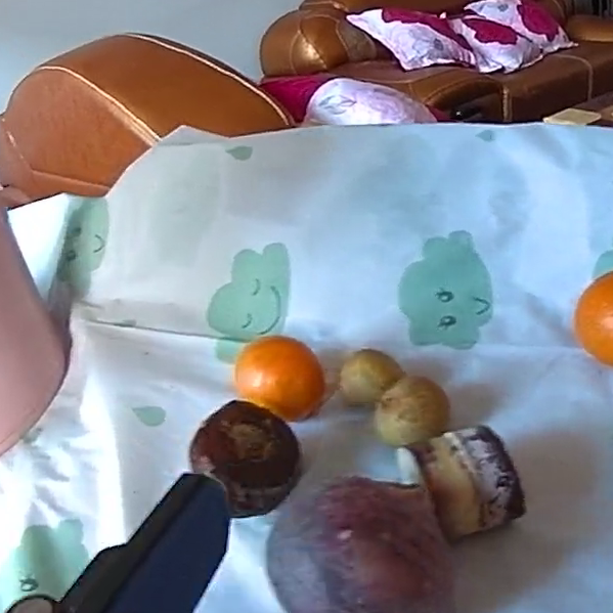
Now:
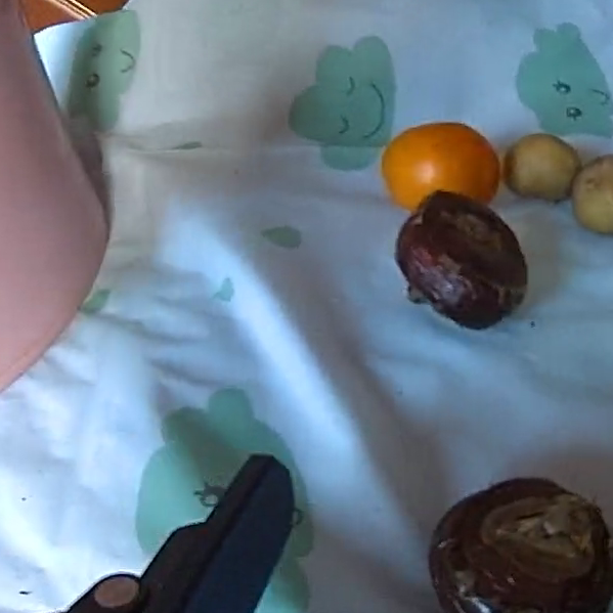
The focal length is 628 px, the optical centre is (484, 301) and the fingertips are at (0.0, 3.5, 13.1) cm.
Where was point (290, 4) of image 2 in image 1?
[220, 208]
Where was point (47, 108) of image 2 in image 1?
[18, 280]
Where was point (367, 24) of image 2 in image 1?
[277, 231]
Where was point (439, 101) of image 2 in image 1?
[324, 306]
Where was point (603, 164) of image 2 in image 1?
[397, 387]
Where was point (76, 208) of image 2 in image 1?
[30, 360]
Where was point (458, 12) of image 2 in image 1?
[358, 222]
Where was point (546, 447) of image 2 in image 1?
out of view
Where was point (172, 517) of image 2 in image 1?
[9, 594]
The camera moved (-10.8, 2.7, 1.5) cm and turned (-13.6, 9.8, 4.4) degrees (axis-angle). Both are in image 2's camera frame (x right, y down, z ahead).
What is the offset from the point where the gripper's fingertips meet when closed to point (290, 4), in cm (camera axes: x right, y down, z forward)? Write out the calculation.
Match in image 1: (220, 208)
Lens distortion: large, but it mostly cancels out here
With the camera's turn undone = (220, 208) rotated by (13.6, -9.8, -4.4) degrees = (44, 58)
Shift in x = 44 - 290 = -246 px
Pixels from centre = 44 - 484 = -440 px
Depth = (focal length · move right - pixels from centre · move ahead) / shift = (628 · (-10.8) - (-440) · 1.5) / (-246) = (-6782.4 - (-660)) / (-246) = -6122.4 / (-246) = 24.9 cm
Right of the camera ≈ -8.7 cm
Down from the camera ≈ -13.3 cm
From the fingertips = (right, down, depth) - fingertips = (-8.7, -13.3, 24.9) - (0.0, 3.5, 13.1) = (-8.7, -16.8, 11.8) cm
Between the fingers? no
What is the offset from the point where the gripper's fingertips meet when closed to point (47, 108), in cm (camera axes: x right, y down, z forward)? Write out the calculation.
Match in image 1: (18, 280)
Lens distortion: too large to triangulate
Depth by eye ≈ 17.2 cm
Right of the camera ≈ -15.2 cm
Down from the camera ≈ -6.7 cm
From the fingertips = (right, down, depth) - fingertips = (-15.2, -6.7, 17.2) - (0.0, 3.5, 13.1) = (-15.2, -10.2, 4.1) cm
Between the fingers? no
